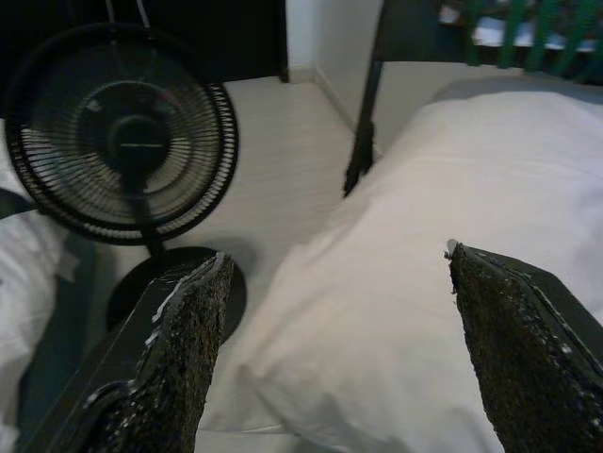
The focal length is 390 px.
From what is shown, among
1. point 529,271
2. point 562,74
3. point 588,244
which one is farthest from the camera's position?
point 562,74

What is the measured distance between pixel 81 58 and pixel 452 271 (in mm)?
620

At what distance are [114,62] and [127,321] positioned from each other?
612mm

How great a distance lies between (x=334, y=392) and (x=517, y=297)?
25.1cm

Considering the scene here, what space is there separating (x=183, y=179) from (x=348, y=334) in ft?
1.59

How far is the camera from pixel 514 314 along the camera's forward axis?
7.4cm

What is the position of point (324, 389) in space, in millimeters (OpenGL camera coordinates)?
(16, -125, -302)

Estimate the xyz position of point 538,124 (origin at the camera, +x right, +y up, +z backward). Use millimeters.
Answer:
(248, 111, -405)

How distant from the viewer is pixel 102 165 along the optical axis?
614 millimetres

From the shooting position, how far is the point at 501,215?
1.058 feet

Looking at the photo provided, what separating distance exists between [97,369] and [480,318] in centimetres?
8.0

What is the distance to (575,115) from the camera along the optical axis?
41.4 centimetres

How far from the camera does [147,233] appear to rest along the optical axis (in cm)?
69.5

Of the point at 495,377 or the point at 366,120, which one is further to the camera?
the point at 366,120

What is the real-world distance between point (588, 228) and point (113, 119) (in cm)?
62.0

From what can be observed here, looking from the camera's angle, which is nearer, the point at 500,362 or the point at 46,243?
the point at 500,362

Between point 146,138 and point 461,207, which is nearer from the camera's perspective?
point 461,207

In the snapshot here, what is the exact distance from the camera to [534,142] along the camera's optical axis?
1.250ft

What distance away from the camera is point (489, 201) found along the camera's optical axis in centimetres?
33.4

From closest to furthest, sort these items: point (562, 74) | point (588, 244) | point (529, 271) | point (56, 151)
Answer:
point (529, 271), point (588, 244), point (562, 74), point (56, 151)

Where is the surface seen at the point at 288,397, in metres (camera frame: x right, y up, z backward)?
(-0.013, -0.141, -0.324)

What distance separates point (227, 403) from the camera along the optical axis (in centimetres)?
36.8

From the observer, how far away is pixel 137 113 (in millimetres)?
607
